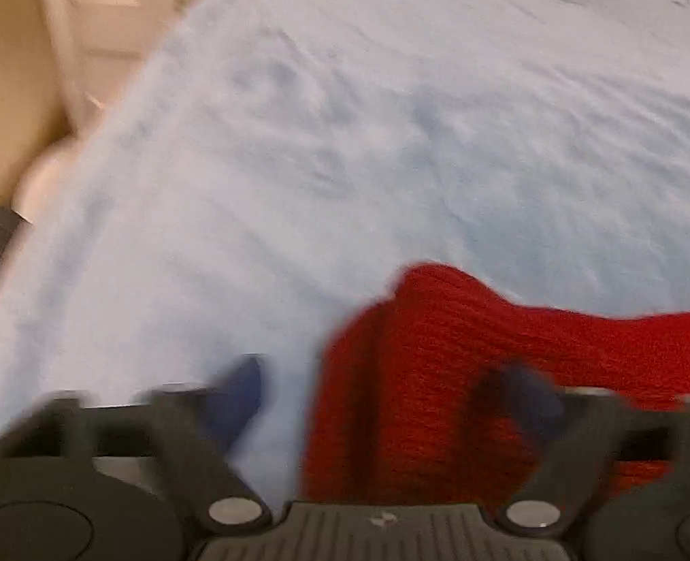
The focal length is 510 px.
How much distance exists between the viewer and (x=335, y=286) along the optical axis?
0.265m

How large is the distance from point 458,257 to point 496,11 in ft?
1.234

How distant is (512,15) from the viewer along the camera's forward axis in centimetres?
50.5

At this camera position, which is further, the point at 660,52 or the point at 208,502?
the point at 660,52

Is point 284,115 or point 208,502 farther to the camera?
point 284,115

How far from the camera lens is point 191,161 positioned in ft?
0.989

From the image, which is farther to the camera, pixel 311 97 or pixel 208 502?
pixel 311 97

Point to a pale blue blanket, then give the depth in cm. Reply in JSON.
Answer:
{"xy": [470, 141], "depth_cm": 35.3}

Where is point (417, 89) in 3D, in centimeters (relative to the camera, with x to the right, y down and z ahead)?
(5.6, -15.1, 37.8)

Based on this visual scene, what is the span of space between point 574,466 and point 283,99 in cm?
32.5

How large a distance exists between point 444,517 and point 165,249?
0.235 meters

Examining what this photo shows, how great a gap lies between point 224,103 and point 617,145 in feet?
1.085

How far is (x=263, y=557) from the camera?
0.181 feet

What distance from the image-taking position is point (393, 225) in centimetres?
29.5

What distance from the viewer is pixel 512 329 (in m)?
0.166

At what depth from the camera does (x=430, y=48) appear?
0.422m

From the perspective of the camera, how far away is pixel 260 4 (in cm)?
42.2

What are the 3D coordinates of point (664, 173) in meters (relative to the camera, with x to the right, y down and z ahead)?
(0.282, -0.091, 0.378)
